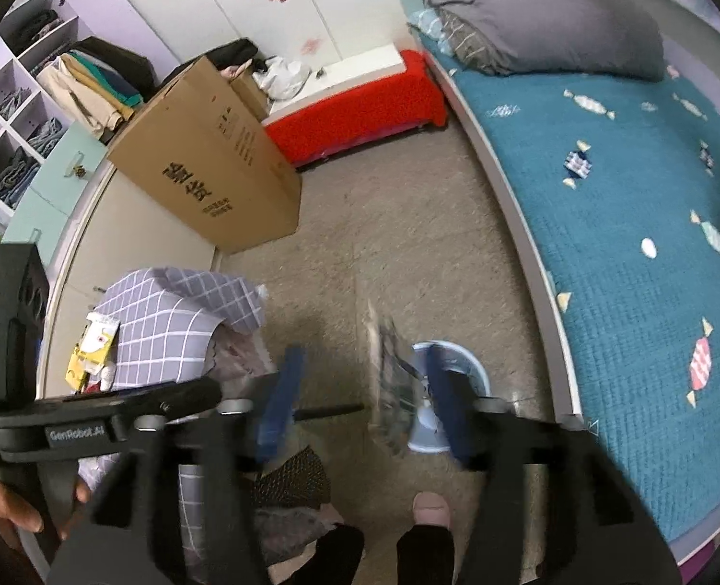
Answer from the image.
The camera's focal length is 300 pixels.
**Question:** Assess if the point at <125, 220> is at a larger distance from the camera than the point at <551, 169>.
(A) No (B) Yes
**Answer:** B

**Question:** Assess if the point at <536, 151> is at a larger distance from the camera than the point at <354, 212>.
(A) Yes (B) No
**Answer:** B

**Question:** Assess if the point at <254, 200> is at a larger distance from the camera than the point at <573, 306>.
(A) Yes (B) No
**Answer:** A

